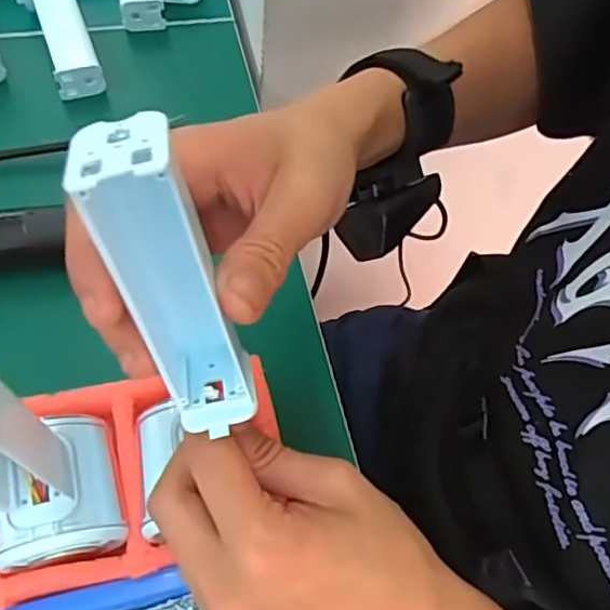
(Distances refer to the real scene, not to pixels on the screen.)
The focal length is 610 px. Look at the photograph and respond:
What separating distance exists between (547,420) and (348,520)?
15.0 cm

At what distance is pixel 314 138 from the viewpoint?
225 mm

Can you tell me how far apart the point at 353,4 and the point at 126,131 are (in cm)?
35.8

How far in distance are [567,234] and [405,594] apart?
19.9 cm

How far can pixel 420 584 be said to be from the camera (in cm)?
20.8

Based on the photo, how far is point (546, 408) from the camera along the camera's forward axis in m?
0.307

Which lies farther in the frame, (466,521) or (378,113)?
(466,521)

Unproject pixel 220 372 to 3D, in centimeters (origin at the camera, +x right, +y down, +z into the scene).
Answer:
(-3.1, 2.5, 22.0)

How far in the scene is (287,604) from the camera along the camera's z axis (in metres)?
0.189

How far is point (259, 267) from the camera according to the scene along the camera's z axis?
0.195m

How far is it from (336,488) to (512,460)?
0.564ft

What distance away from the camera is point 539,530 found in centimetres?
32.3

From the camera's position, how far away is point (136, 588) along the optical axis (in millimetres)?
276

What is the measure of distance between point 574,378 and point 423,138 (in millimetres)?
134

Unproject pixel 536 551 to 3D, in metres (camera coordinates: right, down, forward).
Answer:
(0.122, 0.130, 0.321)

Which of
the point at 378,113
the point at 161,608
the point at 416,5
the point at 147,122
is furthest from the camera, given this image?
the point at 416,5

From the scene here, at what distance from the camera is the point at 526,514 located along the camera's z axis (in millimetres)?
333

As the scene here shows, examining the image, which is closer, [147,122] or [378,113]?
[147,122]

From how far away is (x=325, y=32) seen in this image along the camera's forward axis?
0.479m

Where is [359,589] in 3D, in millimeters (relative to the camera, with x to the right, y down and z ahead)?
(18, 93, 196)

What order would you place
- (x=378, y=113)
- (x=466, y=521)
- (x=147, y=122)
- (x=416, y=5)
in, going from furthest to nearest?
(x=416, y=5) → (x=466, y=521) → (x=378, y=113) → (x=147, y=122)

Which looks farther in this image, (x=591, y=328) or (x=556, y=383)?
(x=556, y=383)
